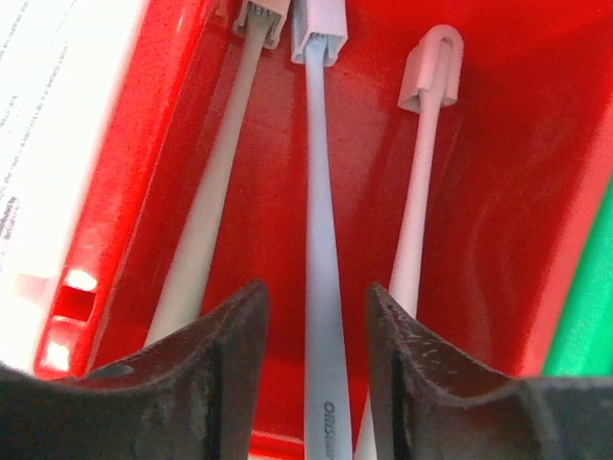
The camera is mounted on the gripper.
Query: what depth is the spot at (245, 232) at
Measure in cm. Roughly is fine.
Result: 17 cm
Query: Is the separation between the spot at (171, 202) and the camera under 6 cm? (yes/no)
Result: no
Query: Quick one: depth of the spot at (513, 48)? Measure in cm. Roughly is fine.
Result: 15 cm
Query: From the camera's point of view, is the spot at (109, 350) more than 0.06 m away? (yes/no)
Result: yes
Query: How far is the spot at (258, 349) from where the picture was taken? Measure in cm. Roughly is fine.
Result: 14 cm
